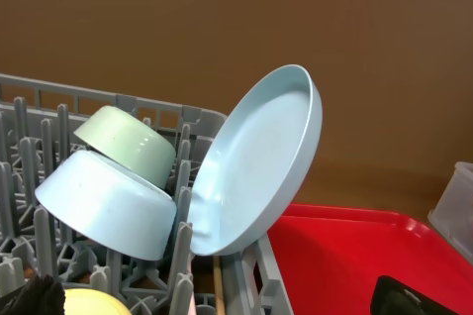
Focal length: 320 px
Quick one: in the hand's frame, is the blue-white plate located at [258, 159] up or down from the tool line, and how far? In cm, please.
4.6 centimeters down
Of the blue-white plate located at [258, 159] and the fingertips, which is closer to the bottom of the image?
The fingertips
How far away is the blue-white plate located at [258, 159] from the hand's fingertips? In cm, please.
Around 22.0 centimeters
